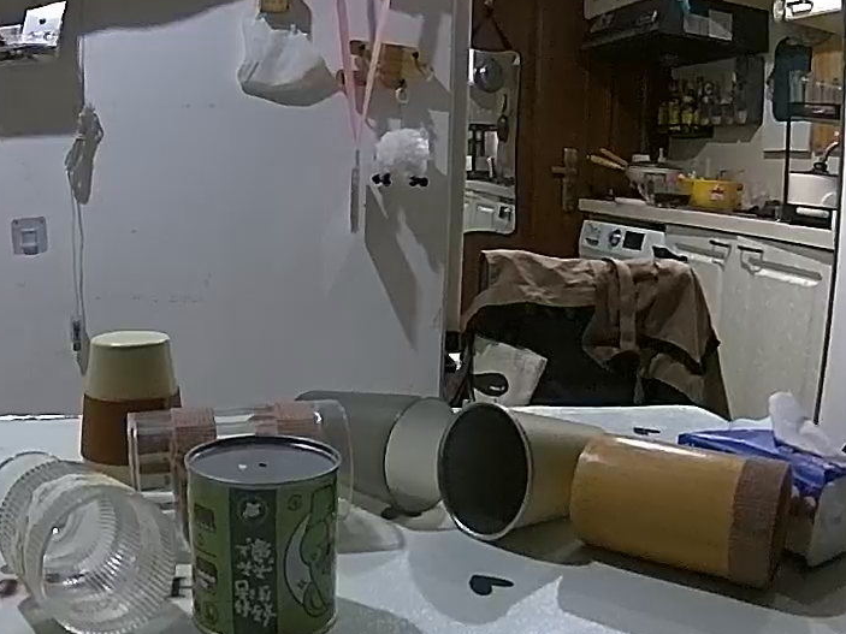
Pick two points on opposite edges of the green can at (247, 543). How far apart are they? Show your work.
Actual span ~ 6.9 cm
Endpoints: (188, 543), (336, 543)
Apparent span = 336 - 188 = 148 px
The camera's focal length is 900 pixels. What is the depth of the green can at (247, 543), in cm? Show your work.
Depth = focal length * actual span / apparent span = 900 * 6.9 / 148 = 42.0 cm
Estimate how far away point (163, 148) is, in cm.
128.8
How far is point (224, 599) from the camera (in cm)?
41.1
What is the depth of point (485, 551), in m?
0.528
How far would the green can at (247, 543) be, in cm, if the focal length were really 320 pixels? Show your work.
Depth = focal length * actual span / apparent span = 320 * 6.9 / 148 = 14.9 cm
